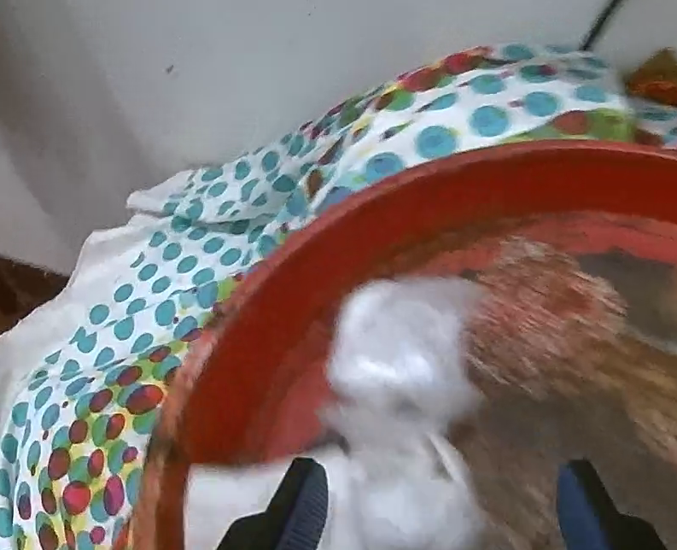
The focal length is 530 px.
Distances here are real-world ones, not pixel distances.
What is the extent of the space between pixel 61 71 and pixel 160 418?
70.0cm

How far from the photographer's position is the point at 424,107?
0.323 m

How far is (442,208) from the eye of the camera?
9.72 inches

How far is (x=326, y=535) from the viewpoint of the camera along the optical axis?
125mm

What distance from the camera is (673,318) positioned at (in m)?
0.196

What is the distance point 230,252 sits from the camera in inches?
20.72

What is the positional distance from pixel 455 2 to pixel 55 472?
47.2 centimetres

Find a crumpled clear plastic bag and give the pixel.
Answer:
(399, 389)

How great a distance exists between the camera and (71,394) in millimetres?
384

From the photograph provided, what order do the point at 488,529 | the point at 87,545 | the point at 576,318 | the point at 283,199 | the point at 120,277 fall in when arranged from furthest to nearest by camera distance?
the point at 120,277, the point at 283,199, the point at 87,545, the point at 576,318, the point at 488,529

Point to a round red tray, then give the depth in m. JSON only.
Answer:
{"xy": [621, 175], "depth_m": 0.232}

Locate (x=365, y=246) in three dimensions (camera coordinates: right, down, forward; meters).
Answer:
(0.012, -0.013, 0.239)

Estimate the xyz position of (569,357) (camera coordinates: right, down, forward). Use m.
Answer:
(0.093, 0.033, 0.196)

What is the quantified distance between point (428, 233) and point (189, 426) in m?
0.143

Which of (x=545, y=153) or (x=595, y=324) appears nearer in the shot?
(x=595, y=324)

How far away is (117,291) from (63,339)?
0.078m

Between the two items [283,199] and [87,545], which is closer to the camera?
[87,545]

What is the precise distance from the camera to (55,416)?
37.1cm

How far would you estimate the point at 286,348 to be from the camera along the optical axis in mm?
222
